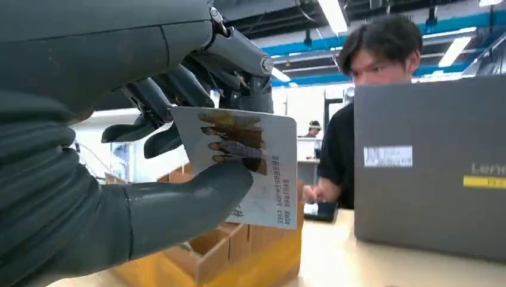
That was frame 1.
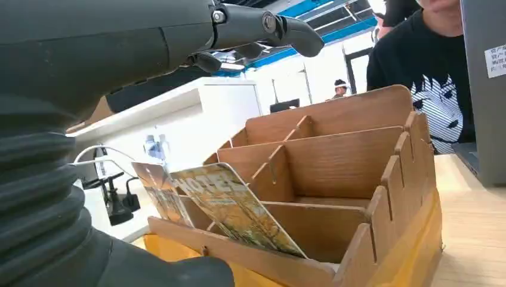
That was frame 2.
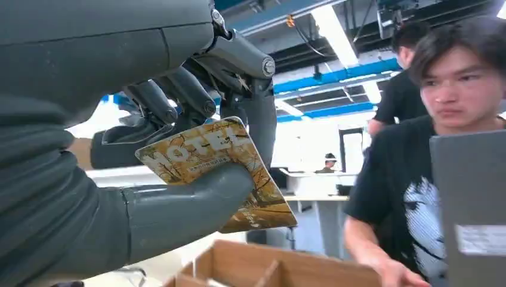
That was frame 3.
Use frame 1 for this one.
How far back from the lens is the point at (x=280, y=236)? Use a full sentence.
The distance from the camera to the point at (x=280, y=236) is 0.279m.

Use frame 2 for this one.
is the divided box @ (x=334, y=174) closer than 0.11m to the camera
Nope

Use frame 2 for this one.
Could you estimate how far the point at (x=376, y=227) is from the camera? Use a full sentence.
The distance from the camera to the point at (x=376, y=227) is 0.114m.

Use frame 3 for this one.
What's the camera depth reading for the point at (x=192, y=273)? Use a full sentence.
The distance between the lens and the point at (x=192, y=273) is 0.267m.

